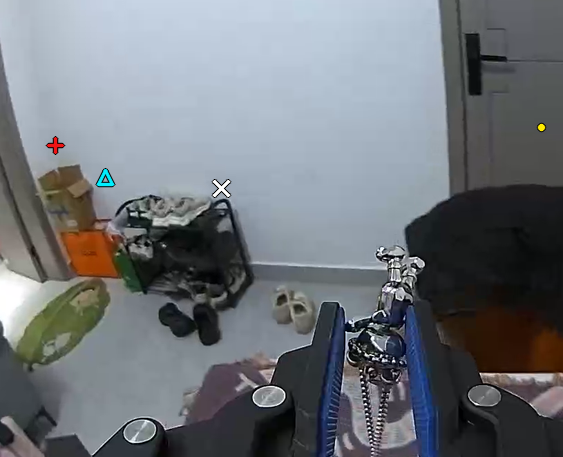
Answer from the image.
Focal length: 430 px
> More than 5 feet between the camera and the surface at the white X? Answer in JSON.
{"result": true}
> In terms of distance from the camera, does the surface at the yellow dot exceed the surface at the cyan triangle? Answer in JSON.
{"result": false}
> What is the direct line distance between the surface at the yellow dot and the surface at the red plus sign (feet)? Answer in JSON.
{"result_ft": 8.8}
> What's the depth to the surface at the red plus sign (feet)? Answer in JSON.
{"result_ft": 8.0}
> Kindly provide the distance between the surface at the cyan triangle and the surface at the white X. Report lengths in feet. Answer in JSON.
{"result_ft": 2.7}
